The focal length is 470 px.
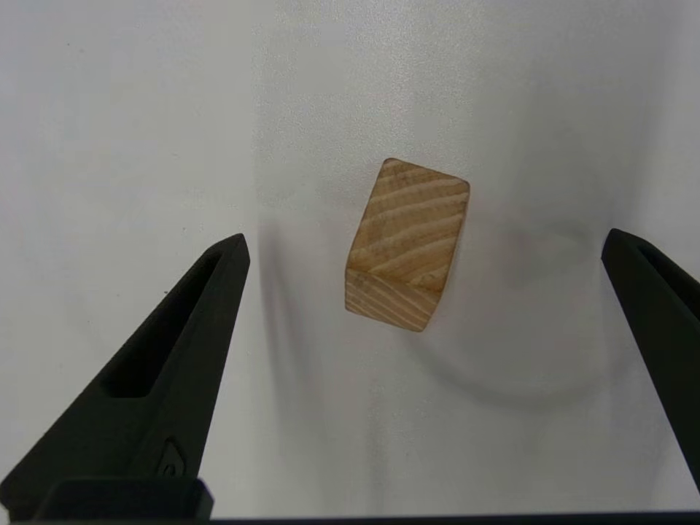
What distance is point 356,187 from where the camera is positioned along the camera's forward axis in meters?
0.13

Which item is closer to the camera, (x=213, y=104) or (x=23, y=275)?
(x=213, y=104)

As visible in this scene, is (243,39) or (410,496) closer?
(243,39)

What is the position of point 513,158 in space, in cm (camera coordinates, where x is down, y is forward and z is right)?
(-2.8, 12.2, 4.4)

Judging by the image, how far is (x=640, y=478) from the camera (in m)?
0.14

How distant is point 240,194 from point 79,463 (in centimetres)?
9.0

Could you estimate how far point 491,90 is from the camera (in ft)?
0.39

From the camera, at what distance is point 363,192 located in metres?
0.13

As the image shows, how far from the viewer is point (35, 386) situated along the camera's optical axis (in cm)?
18.6

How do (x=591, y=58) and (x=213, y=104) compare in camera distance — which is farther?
(x=213, y=104)

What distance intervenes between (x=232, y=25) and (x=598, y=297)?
0.12m

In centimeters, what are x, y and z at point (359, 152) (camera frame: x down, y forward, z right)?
(-3.0, 13.1, 0.3)

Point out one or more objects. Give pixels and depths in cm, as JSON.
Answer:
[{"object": "triangular building block", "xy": [405, 243], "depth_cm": 11.9}]

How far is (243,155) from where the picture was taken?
0.456 ft

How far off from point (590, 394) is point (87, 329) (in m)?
0.17

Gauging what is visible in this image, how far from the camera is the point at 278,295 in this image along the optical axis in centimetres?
15.1

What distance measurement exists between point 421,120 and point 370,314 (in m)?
0.06

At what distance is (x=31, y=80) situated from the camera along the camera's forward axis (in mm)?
147
